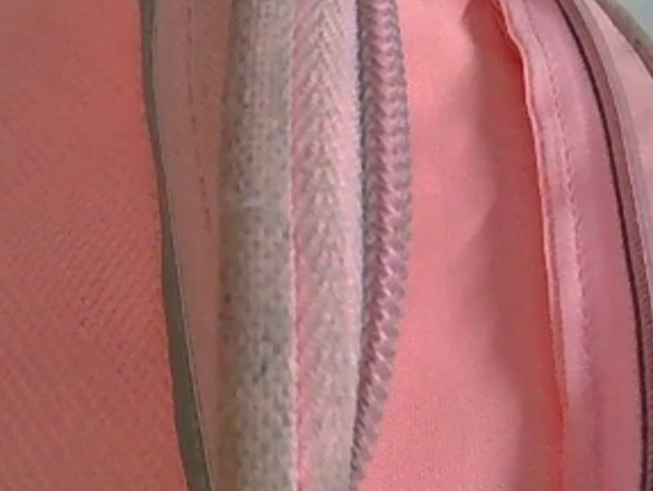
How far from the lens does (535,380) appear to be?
0.18 meters

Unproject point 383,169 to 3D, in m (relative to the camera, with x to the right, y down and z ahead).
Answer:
(0.005, -0.007, 0.080)

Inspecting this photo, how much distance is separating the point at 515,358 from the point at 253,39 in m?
0.12

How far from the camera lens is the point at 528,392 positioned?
17.8 cm

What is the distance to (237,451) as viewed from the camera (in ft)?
0.21

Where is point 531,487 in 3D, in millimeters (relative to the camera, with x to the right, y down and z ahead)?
(36, 44, 168)

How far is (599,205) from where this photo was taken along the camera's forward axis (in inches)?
7.54

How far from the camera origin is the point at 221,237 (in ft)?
0.24

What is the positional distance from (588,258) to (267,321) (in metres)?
0.13

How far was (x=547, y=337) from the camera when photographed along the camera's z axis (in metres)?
0.18

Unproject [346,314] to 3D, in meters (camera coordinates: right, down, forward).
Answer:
(0.001, 0.005, 0.071)

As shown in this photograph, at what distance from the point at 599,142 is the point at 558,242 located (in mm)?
25

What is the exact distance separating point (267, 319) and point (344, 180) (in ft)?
0.05

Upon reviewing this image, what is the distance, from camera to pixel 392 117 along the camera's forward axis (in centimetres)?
8.2

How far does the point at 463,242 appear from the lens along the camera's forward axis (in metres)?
0.19

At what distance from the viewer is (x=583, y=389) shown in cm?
17.6
